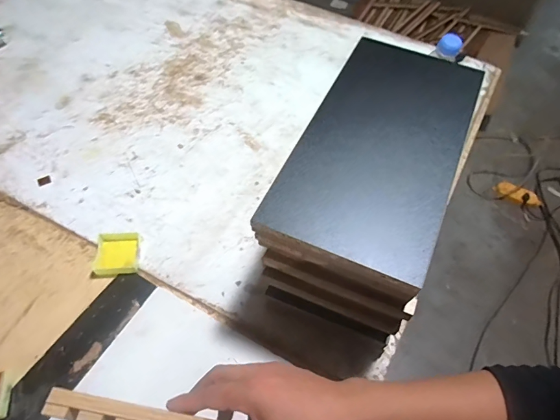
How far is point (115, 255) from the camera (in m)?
0.593
